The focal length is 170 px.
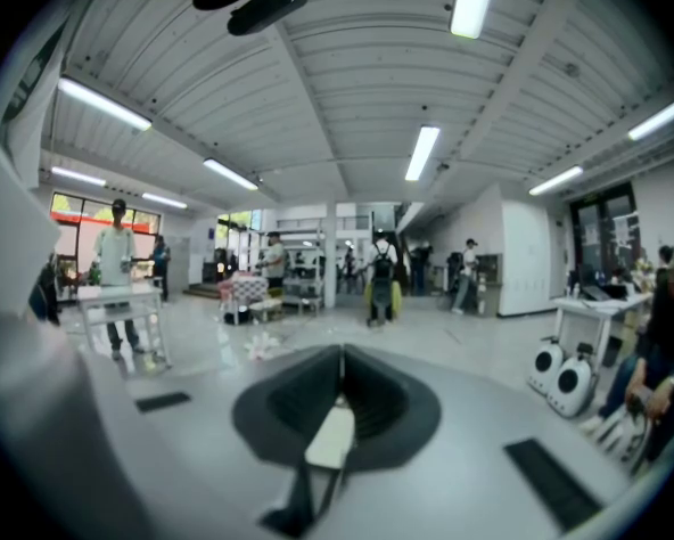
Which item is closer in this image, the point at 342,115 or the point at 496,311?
the point at 342,115

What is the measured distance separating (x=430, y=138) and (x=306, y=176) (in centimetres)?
242.6

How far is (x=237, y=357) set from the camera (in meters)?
1.65

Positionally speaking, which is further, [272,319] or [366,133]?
[272,319]

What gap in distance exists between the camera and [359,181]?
3386 mm

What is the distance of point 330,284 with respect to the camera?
13.291 feet

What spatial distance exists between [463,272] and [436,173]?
7.217 feet

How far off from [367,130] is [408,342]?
9.622 feet

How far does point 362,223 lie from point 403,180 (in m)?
2.56

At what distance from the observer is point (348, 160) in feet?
7.65

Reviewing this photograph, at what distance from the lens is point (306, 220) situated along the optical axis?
17.720 feet

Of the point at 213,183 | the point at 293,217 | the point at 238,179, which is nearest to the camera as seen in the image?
the point at 238,179

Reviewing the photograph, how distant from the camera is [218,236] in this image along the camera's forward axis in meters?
5.32

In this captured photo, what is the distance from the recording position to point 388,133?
187.3 cm

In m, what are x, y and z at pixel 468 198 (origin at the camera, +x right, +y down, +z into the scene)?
(3.132, -1.676, 3.260)

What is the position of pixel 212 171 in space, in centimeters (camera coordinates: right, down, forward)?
(-244.9, -189.0, 262.3)

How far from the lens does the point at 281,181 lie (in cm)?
336.3

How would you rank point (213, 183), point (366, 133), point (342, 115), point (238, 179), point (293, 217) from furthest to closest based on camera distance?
point (293, 217), point (213, 183), point (238, 179), point (366, 133), point (342, 115)

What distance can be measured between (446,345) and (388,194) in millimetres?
3323

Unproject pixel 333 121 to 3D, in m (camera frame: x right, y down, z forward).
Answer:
(-0.062, -1.855, 1.717)

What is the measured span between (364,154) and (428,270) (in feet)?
13.49

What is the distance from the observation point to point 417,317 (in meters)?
3.13

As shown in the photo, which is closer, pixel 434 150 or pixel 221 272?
pixel 434 150
